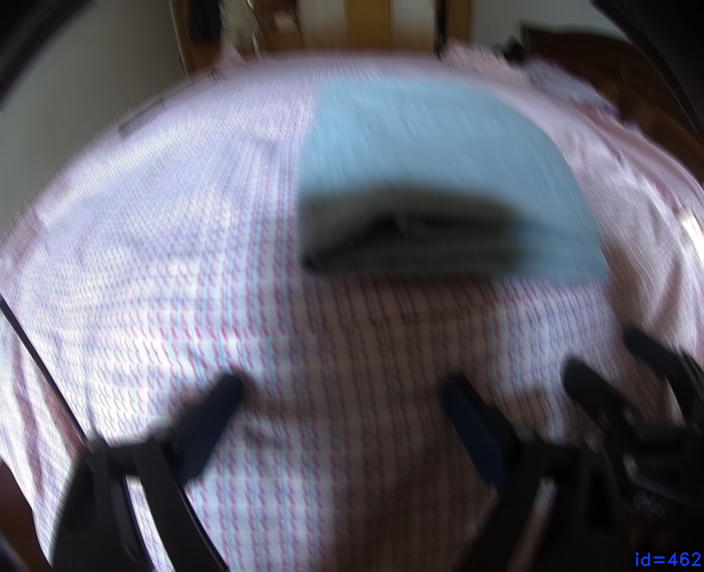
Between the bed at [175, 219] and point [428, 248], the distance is 136mm.
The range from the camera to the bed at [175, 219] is 131mm.
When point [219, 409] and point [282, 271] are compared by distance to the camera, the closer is point [219, 409].
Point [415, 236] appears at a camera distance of 86mm.
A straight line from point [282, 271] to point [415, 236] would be 54mm long.
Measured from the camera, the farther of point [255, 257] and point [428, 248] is point [255, 257].
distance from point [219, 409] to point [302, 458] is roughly 33mm
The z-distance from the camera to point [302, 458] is 83mm.
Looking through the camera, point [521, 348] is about 93mm away.
